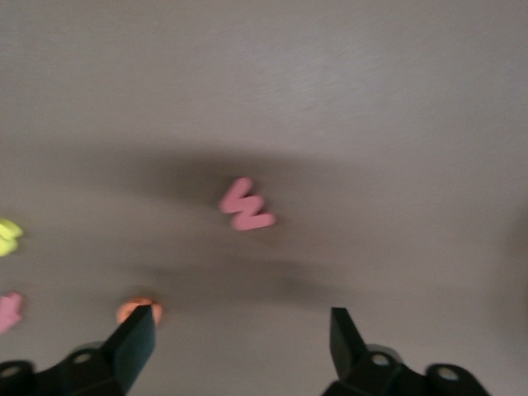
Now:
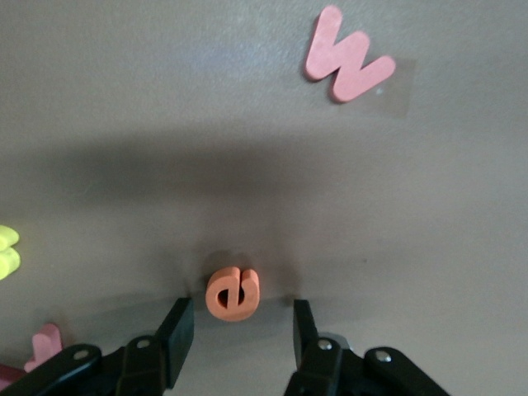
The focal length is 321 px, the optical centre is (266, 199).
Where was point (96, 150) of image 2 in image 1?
[89, 202]
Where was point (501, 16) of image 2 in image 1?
[346, 212]
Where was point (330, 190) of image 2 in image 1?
[221, 273]
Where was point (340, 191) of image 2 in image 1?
[227, 276]
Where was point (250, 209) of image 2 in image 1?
[169, 267]
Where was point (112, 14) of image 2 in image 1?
[126, 135]
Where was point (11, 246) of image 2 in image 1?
[14, 237]
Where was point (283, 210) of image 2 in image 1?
[189, 275]
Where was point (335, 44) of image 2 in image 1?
[247, 194]
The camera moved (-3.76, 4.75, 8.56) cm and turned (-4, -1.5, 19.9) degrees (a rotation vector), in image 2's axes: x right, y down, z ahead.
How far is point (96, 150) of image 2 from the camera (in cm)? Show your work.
In image 1: (89, 202)
Lens distortion: small
With the camera's turn undone = (89, 202) rotated by (4, 1.5, -19.9) degrees = (108, 238)
Shift in y = 238 - 150 = 88 px
Pixels from centre = 238 - 199 = 39 px
Depth = (focal length * move down - pixels from centre * move ahead) / shift = (321 * 4.75 - 39 * 8.56) / 88 = (1524.75 - 333.84) / 88 = 1190.91 / 88 = 13.5 cm
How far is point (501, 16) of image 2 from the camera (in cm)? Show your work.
In image 1: (346, 212)
Lens distortion: small
With the camera's turn undone = (346, 212) rotated by (4, 1.5, -19.9) degrees = (351, 160)
Shift in x = 351 - 501 = -150 px
Pixels from centre = 351 - 266 = 85 px
Depth = (focal length * move right - pixels from centre * move ahead) / shift = (321 * (-3.76) - 85 * 8.56) / (-150) = (-1206.96 - 727.6) / (-150) = -1934.56 / (-150) = 12.9 cm
